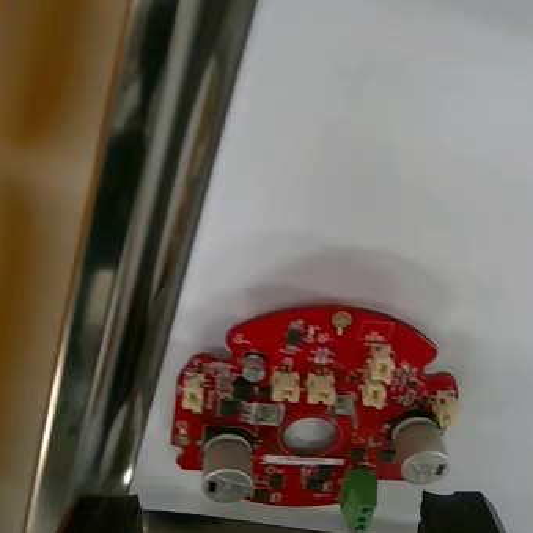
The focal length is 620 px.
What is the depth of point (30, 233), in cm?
18.0
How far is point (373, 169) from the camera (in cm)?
18.6
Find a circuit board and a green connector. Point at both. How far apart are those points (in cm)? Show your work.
Circuit board: pixel (354, 379), depth ≈ 19.4 cm
Green connector: pixel (359, 491), depth ≈ 21.0 cm
Offset across the image ≈ 4.3 cm
Depth offset = 21.0 - 19.4 = 1.6 cm
Total distance = √(offset across the image² + depth offset²) = √(4.3² + 1.6²) = 4.6 cm
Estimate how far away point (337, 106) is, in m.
0.18
